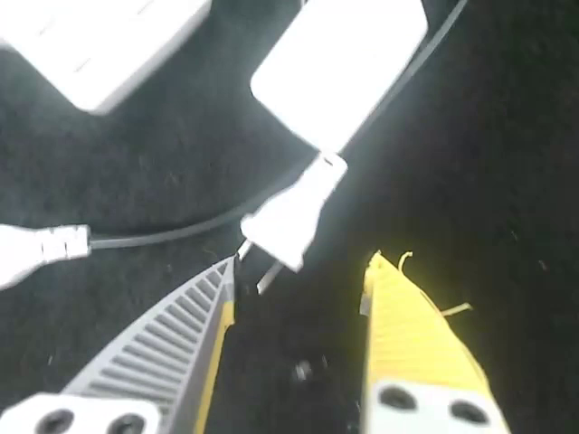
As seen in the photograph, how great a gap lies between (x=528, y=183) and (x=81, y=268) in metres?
0.159

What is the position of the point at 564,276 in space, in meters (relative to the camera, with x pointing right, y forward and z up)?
(0.108, 0.157, -0.025)

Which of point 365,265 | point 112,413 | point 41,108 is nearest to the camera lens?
point 112,413

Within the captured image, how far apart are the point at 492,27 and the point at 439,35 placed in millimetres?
19

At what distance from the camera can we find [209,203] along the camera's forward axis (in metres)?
0.140

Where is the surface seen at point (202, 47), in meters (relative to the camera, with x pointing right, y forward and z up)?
(-0.023, 0.126, 0.050)

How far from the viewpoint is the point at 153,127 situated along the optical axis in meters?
0.132

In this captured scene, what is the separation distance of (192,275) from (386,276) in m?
0.069

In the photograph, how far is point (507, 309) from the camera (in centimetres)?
15.9

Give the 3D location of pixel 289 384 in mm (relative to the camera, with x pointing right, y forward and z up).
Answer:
(4, 162, -68)

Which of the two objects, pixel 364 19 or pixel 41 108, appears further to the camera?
pixel 41 108

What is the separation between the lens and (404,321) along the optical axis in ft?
0.314

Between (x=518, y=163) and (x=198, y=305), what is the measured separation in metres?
0.118

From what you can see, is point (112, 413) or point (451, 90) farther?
point (451, 90)

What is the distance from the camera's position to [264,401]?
16.3cm

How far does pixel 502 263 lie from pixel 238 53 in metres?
0.120

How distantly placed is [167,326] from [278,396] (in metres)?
0.086

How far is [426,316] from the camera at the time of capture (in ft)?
0.317

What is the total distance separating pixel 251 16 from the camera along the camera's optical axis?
125 millimetres

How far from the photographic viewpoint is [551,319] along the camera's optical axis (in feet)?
0.529

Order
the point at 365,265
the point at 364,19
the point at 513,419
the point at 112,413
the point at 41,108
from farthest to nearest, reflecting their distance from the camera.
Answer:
the point at 513,419 > the point at 365,265 > the point at 41,108 > the point at 364,19 > the point at 112,413

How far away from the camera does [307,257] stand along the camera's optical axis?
0.483 ft

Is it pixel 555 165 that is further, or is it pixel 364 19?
pixel 555 165
